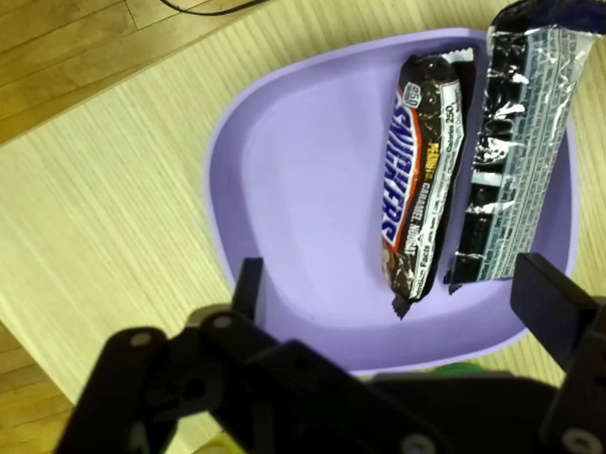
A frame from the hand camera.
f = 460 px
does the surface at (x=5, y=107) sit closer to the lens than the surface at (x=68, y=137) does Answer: No
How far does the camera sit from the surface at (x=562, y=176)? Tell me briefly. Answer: The surface at (x=562, y=176) sits 22.7 cm from the camera.
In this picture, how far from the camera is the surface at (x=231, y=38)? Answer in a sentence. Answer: As far as I can tell, the surface at (x=231, y=38) is 23.2 cm from the camera.
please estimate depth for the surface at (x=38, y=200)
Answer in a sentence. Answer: As far as I can tell, the surface at (x=38, y=200) is 27.1 cm from the camera.
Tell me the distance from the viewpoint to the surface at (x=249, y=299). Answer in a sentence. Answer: The camera is separated from the surface at (x=249, y=299) by 12.8 cm.
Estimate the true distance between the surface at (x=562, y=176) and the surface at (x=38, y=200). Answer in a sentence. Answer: A straight line from the surface at (x=562, y=176) to the surface at (x=38, y=200) would be 28.7 cm long.
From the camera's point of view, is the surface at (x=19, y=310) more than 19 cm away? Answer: Yes
